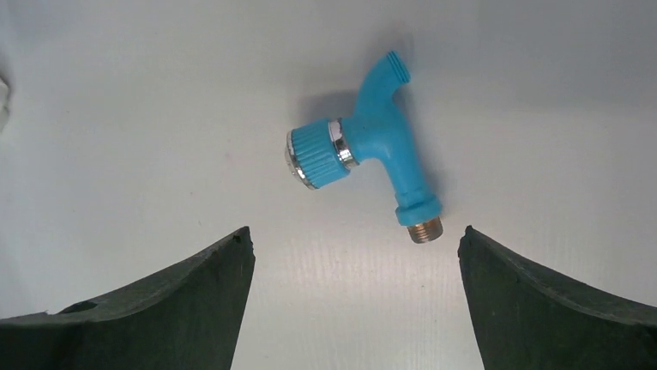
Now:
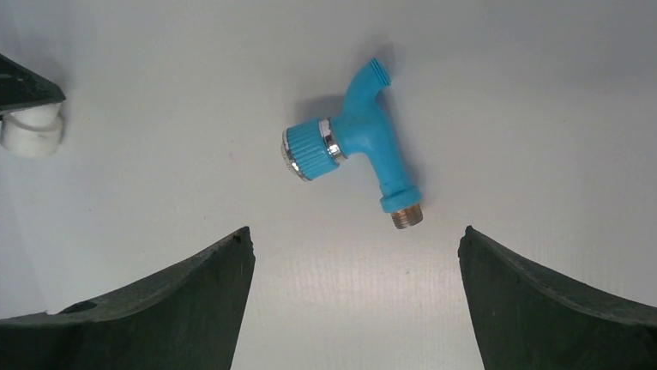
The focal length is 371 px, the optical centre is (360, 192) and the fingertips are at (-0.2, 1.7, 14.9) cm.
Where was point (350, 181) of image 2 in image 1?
[360, 186]
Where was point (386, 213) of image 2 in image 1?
[402, 225]
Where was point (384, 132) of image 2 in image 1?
[402, 138]
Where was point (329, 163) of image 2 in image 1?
[340, 171]
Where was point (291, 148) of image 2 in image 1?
[297, 154]
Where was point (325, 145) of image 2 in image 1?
[335, 150]
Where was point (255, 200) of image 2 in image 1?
[254, 203]
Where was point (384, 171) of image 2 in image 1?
[401, 180]
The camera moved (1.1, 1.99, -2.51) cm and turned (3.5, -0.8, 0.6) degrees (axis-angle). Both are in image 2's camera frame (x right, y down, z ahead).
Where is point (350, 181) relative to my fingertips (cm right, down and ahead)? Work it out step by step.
In image 1: (360, 186)
Lens distortion: small
With the camera's turn undone = (360, 186) rotated by (-3.5, 0.8, -0.6) degrees = (365, 209)
Shift in y = 209 - 181 = 28 px
Pixels from centre = 209 - 192 = 17 px
Depth = (focal length * move down - pixels from centre * move ahead) / shift = (371 * 1.99 - 17 * (-2.51)) / 28 = (738.29 - (-42.67)) / 28 = 780.96 / 28 = 27.9 cm
Right of the camera = (x - centre x) * depth / focal length = (350 - 360) * 27.9 / 371 = -0.8 cm
Down from the camera = (y - centre y) * depth / focal length = (181 - 192) * 27.9 / 371 = -0.8 cm
Offset = (right, down, depth) - fingertips = (-0.8, -0.8, 27.9) - (-0.2, 1.7, 14.9) = (-0.6, -2.5, 13.0) cm
Between the fingers? no
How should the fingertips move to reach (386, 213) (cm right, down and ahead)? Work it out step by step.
In image 1: (402, 225)
Lens distortion: small
With the camera's turn undone = (402, 225) rotated by (-3.5, 0.8, -0.6) degrees = (408, 248)
Shift in y = 248 - 213 = 35 px
Pixels from centre = 248 - 192 = 56 px
Depth = (focal length * move down - pixels from centre * move ahead) / shift = (371 * 1.99 - 56 * (-2.51)) / 35 = (738.29 - (-140.56)) / 35 = 878.85 / 35 = 25.1 cm
Right of the camera = (x - centre x) * depth / focal length = (386 - 360) * 25.1 / 371 = 1.8 cm
Down from the camera = (y - centre y) * depth / focal length = (213 - 192) * 25.1 / 371 = 1.4 cm
Offset = (right, down, depth) - fingertips = (1.8, 1.4, 25.1) - (-0.2, 1.7, 14.9) = (2.0, -0.3, 10.2) cm
Between the fingers? no
